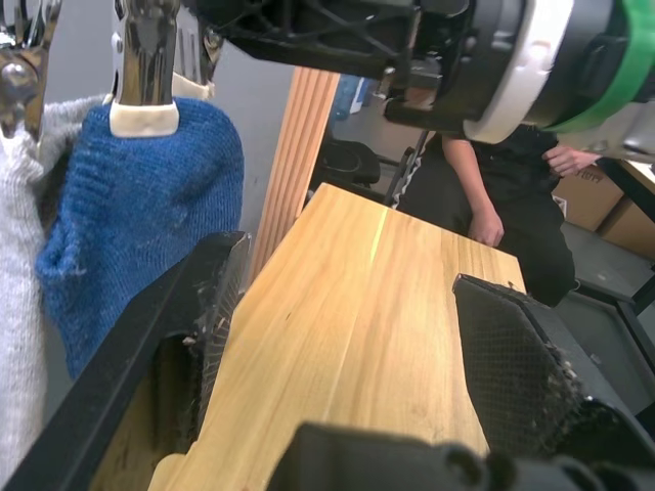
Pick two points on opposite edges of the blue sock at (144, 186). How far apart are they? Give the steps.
Actual size ≈ 5.7 cm
Opposite edges: (41, 283), (223, 114)
Size in pixels = √((223 − 41)² + (283 − 114)²) = 248 px
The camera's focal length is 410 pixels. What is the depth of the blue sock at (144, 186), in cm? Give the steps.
Depth = focal length × actual size / size in pixels = 410 × 5.7 / 248 = 9.4 cm
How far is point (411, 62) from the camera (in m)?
0.105
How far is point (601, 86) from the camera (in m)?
0.105
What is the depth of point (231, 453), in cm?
23.0
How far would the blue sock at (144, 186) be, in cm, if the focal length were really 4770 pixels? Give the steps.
Depth = focal length × actual size / size in pixels = 4770 × 5.7 / 248 = 109.6 cm
